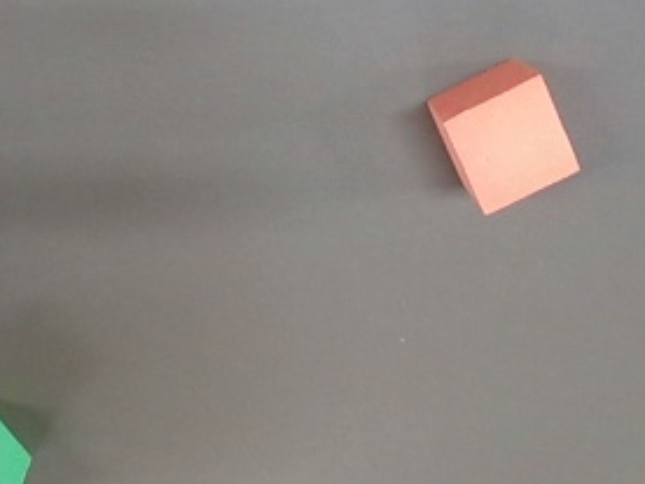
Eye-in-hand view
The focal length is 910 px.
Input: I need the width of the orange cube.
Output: 6 cm.
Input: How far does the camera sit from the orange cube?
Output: 50 cm.
